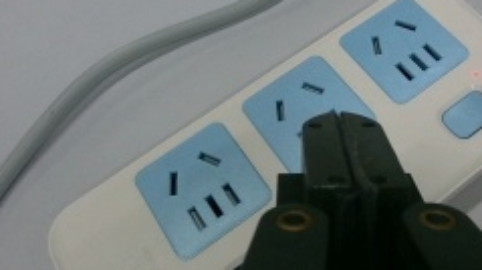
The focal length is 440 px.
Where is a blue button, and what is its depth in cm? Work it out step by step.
Location: (470, 113)
Opposite edges: (459, 101), (481, 128)
Span in pixels = √((481 - 459)² + (128 - 101)²) = 35 px
Real span ≈ 1.1 cm
Distance = focal length × real span / span in pixels = 440 × 1.1 / 35 = 13.8 cm
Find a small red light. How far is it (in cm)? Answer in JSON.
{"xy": [476, 75], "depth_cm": 15.0}
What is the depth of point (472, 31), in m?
0.157
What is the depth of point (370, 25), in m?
0.161
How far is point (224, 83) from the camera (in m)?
0.190
